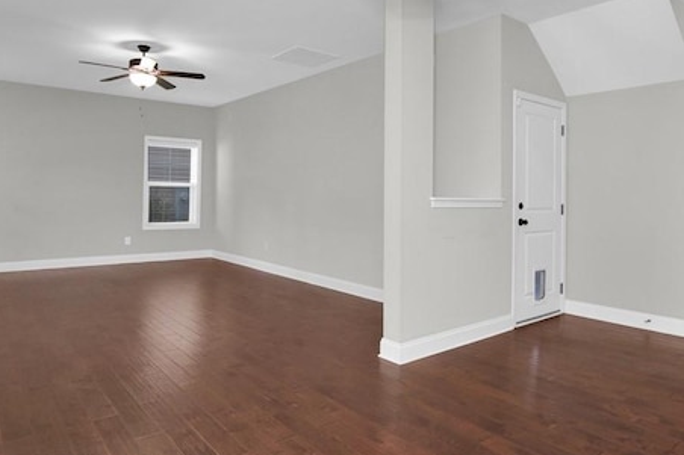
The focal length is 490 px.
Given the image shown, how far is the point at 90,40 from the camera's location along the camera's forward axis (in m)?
4.85

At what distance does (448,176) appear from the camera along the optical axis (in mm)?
4432

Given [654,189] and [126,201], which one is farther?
[126,201]

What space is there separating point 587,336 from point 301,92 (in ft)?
14.7

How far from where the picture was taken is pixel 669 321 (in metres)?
4.14

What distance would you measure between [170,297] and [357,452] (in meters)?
3.79

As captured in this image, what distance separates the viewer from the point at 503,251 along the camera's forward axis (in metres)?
4.13

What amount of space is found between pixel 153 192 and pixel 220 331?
4.92m

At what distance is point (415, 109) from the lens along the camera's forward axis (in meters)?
3.40

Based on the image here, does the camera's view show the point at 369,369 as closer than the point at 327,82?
Yes

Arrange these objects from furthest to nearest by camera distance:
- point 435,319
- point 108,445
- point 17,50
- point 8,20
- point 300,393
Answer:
point 17,50, point 8,20, point 435,319, point 300,393, point 108,445

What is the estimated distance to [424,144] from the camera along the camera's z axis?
349 centimetres

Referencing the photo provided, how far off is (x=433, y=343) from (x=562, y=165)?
2350mm

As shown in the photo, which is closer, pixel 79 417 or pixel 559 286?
pixel 79 417

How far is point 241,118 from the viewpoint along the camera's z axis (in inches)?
310

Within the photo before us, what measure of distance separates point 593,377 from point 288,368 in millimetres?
1994

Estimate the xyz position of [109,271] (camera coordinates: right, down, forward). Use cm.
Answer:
(-338, 63, 715)

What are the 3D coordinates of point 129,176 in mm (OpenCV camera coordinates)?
(-3475, -853, 7920)

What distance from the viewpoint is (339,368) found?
3352 mm

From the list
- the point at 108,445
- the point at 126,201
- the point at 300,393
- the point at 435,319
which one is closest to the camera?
the point at 108,445

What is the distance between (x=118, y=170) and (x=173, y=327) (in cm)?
452

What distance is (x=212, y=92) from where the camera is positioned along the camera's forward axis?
7.40 m

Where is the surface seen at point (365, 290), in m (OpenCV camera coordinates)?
(0.27, 0.71, 5.56)
